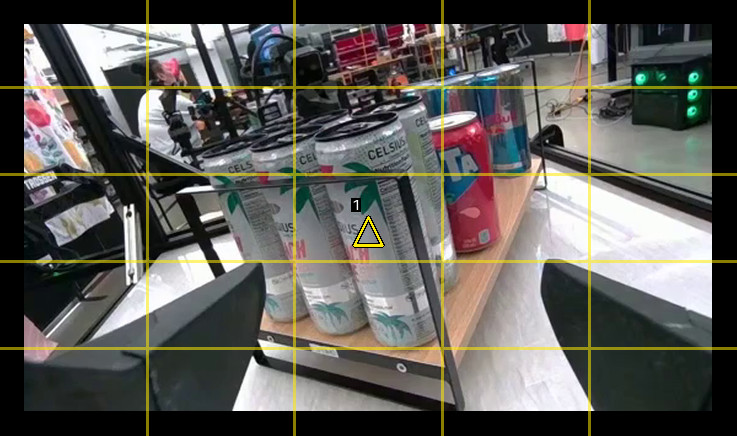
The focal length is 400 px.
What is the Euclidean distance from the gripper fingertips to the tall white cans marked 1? 134 mm.
